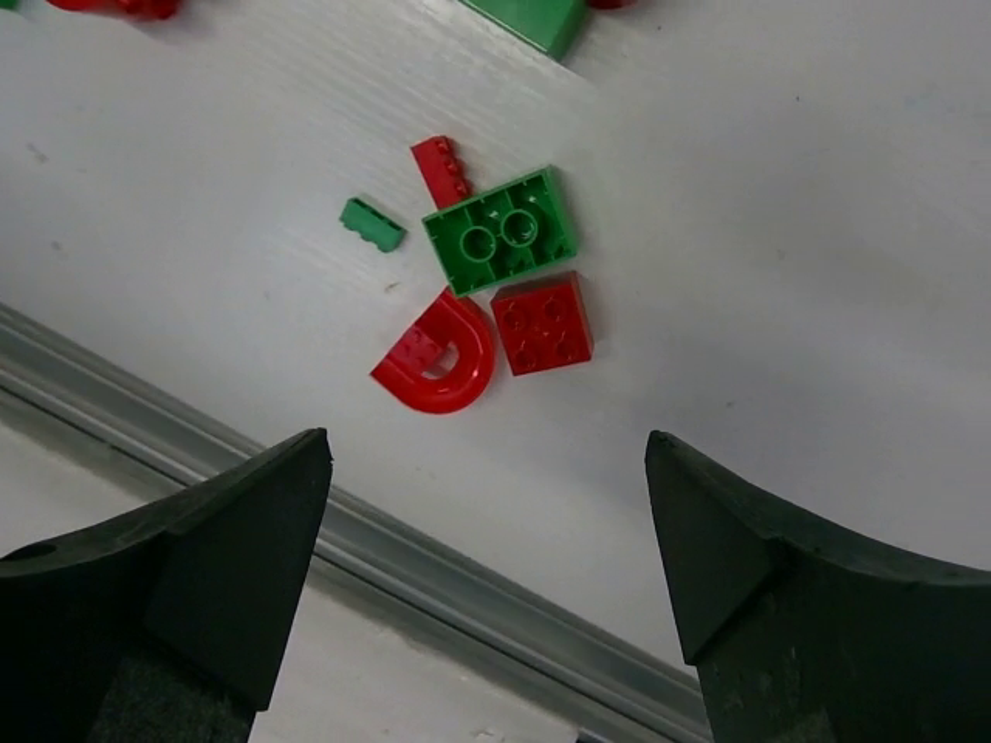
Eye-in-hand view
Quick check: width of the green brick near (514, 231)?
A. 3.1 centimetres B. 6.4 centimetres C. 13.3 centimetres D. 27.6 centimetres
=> A
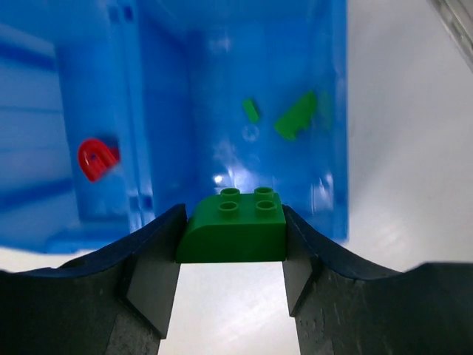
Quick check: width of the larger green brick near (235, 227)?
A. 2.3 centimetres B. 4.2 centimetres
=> B
